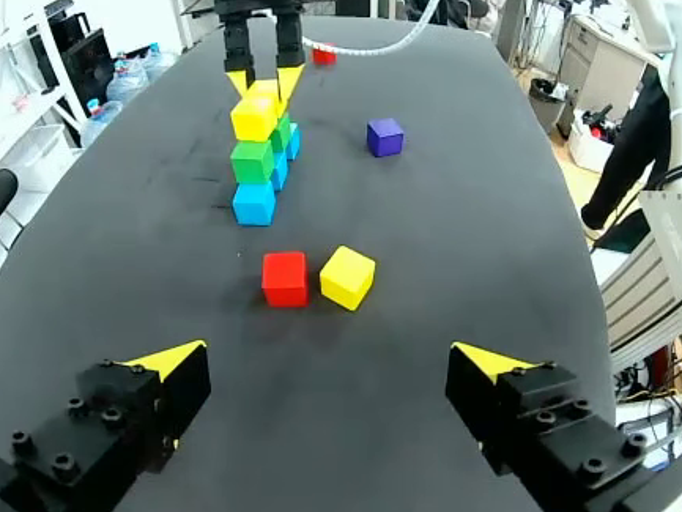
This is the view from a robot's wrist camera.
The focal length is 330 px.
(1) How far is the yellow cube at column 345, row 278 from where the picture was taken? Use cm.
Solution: The yellow cube at column 345, row 278 sits about 23.5 centimeters away.
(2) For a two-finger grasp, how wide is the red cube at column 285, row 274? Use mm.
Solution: Around 32 millimeters, I'd say.
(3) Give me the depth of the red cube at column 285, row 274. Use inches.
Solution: It's roughly 9.4 inches from the lens.
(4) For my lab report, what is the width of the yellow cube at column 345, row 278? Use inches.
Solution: Approximately 1.5 inches.
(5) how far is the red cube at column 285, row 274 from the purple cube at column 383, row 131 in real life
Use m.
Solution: Roughly 0.195 meters in a straight line.
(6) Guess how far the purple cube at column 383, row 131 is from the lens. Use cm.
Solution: Close to 34.4 centimeters.
